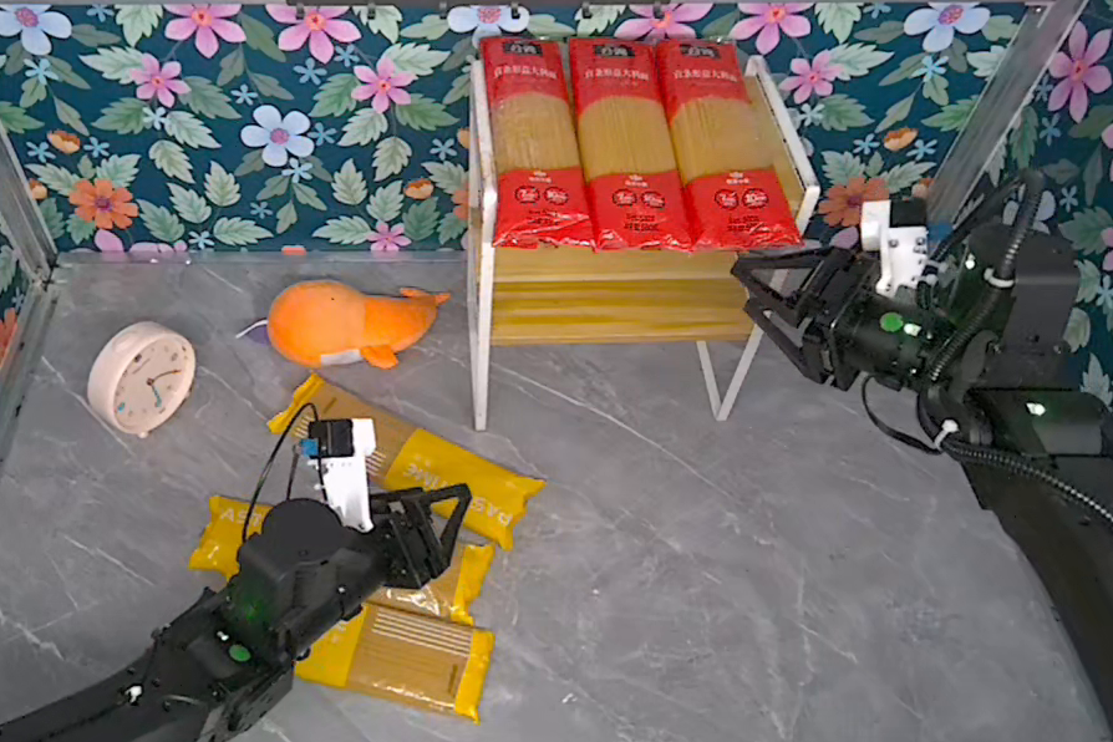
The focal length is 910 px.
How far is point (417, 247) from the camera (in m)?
1.253
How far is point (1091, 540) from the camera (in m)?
0.488
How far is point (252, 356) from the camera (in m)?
1.123
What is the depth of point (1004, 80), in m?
1.028
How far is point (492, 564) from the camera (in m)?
0.946
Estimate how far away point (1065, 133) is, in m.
0.982
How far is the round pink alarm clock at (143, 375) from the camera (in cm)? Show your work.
Real size ≈ 12.6 cm
Edge pixels: (103, 415), (183, 335)
Size in the image = √((183 - 103)² + (415 - 335)²) = 113 px
Depth = focal length · real size / size in the image = 910 · 12.6 / 113 = 101.5 cm
